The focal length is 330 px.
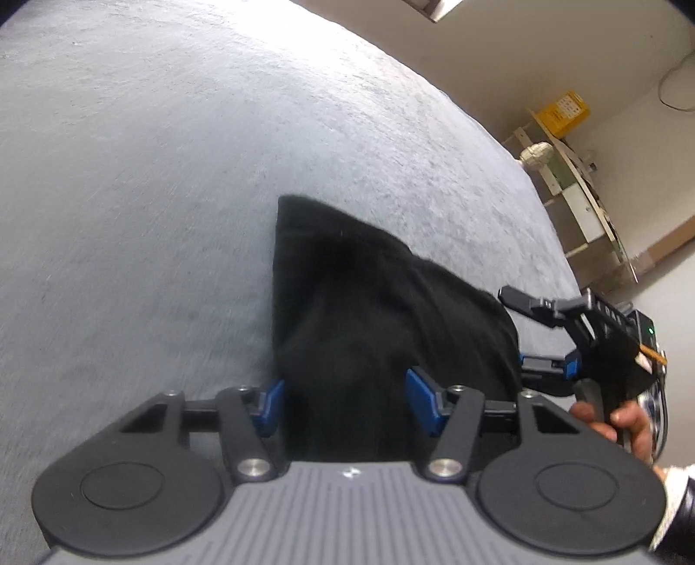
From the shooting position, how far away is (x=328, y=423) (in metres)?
0.137

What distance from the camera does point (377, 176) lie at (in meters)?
0.271

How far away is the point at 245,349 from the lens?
14.0 cm

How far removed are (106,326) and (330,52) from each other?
0.431m

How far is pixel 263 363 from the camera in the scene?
0.470ft

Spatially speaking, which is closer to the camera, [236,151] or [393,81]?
[236,151]

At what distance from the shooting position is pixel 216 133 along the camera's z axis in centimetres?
17.6

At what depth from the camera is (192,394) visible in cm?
11.7

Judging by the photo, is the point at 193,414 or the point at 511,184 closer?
the point at 193,414

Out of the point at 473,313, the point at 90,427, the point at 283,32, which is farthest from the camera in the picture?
the point at 283,32

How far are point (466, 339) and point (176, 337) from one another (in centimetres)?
18.1

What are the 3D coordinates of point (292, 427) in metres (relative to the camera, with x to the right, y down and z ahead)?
(-0.027, 0.053, 0.130)

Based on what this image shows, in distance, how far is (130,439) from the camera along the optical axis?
6.1cm

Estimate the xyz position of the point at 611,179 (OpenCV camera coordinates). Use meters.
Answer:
(1.424, -0.689, 1.322)

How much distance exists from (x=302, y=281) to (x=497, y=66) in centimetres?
163.0

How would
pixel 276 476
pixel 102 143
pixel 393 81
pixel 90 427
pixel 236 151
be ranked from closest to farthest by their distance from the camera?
pixel 276 476 → pixel 90 427 → pixel 102 143 → pixel 236 151 → pixel 393 81

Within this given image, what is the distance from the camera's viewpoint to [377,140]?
0.302 m

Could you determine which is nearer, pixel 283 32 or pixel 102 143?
pixel 102 143

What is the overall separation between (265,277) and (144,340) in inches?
2.74

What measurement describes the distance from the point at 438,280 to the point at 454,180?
0.742 feet

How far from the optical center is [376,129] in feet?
1.028

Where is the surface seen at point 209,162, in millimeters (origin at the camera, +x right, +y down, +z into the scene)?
(-86, -82, 165)

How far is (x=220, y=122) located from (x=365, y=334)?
16.8 cm
